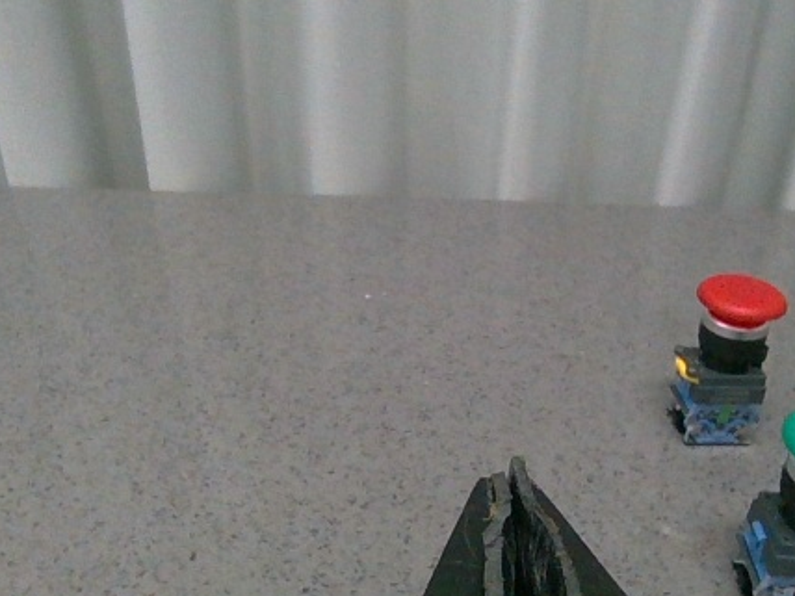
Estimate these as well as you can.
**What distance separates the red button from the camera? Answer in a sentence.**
The z-distance from the camera to the red button is 12.7 inches.

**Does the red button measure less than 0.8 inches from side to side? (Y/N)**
N

